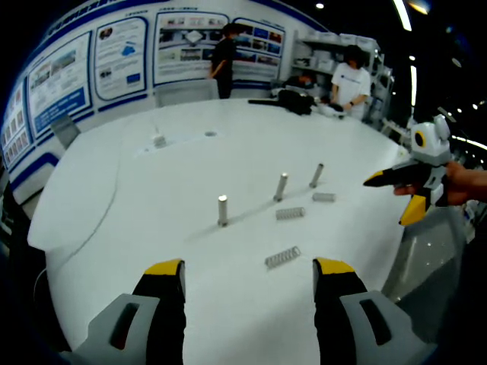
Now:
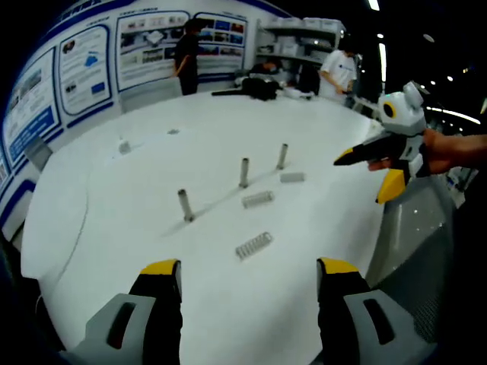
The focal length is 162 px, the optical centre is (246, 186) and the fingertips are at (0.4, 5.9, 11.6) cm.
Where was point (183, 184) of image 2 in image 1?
[218, 189]
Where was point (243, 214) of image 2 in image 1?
[274, 227]
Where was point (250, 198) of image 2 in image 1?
[283, 211]
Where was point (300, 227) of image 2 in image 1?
[326, 245]
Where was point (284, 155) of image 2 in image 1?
[318, 174]
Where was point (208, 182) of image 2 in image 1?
[243, 191]
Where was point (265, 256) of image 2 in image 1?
[292, 268]
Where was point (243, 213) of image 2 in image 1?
[275, 225]
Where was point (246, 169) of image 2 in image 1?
[283, 185]
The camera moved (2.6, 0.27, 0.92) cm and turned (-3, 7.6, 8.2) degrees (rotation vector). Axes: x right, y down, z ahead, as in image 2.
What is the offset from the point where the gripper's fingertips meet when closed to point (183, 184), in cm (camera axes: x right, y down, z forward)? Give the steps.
Match in image 1: (218, 189)
Lens distortion: too large to triangulate
Estimated depth ≈ 29.1 cm
Right of the camera ≈ -12.0 cm
Down from the camera ≈ -0.3 cm
Offset = (right, down, depth) - fingertips = (-12.0, -0.3, 29.1) - (0.4, 5.9, 11.6) = (-12.4, -6.2, 17.5) cm
Would closing now pinch that exact spot? no
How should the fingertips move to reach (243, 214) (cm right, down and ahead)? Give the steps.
Match in image 1: (274, 227)
Lens distortion: too large to triangulate
Estimated depth ≈ 25.1 cm
Right of the camera ≈ -0.5 cm
Down from the camera ≈ 4.5 cm
Offset = (right, down, depth) - fingertips = (-0.5, 4.5, 25.1) - (0.4, 5.9, 11.6) = (-0.9, -1.4, 13.5) cm
Would closing now pinch that exact spot? no
